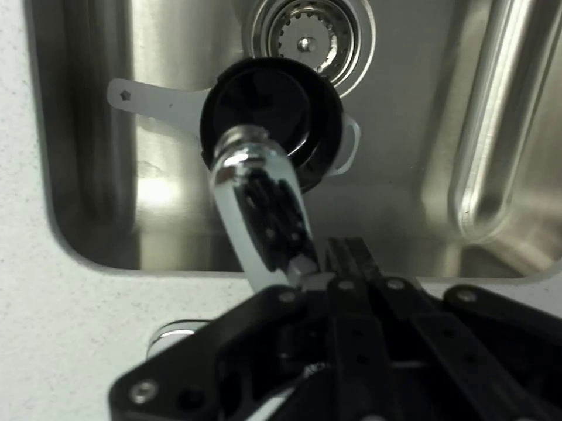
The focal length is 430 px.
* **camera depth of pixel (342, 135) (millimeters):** 349
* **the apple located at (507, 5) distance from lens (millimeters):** Not visible
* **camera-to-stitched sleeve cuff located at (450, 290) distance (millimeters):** Stitched sleeve cuff not visible
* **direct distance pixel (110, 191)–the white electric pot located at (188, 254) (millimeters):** Not in the image
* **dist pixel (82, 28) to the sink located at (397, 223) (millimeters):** 348
